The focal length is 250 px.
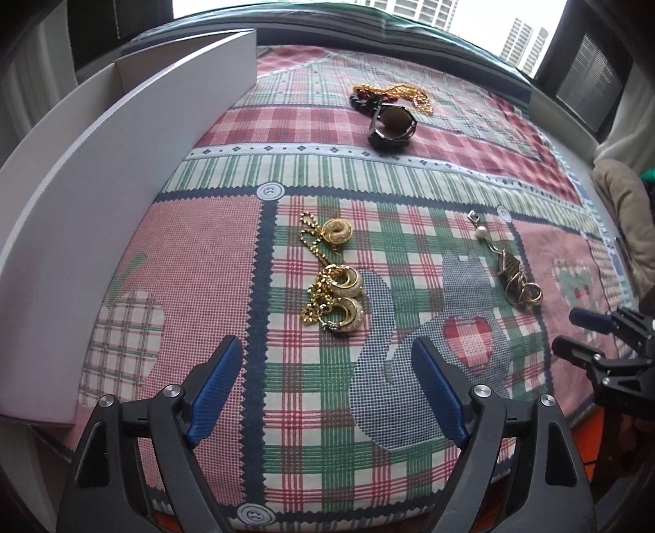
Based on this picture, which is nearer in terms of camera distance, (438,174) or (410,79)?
(438,174)

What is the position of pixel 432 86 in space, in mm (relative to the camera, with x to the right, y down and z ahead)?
(228, -394, 396)

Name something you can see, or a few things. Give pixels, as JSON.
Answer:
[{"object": "dark bead bracelet", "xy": [362, 101]}, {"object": "gold chain necklace", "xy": [409, 94]}, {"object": "dark brown bangle", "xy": [393, 123]}, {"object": "white open box", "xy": [102, 172]}]

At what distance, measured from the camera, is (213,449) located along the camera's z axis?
0.108 meters

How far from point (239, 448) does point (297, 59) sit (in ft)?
1.971

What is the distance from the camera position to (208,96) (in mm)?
211

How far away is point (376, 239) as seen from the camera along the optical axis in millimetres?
191

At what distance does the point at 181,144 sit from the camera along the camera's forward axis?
0.201 metres

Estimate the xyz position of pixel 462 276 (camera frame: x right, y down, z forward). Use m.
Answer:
(0.110, 0.004, 0.183)

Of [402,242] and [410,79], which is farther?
[410,79]

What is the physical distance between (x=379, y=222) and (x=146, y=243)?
0.192m

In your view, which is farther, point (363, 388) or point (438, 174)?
point (438, 174)

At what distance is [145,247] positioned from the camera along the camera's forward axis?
16.5 centimetres

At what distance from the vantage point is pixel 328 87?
31.8cm

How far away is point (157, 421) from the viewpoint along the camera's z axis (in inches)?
2.08

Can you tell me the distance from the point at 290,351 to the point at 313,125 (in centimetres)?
24.3

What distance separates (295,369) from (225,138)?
0.241 metres

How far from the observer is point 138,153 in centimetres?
14.6
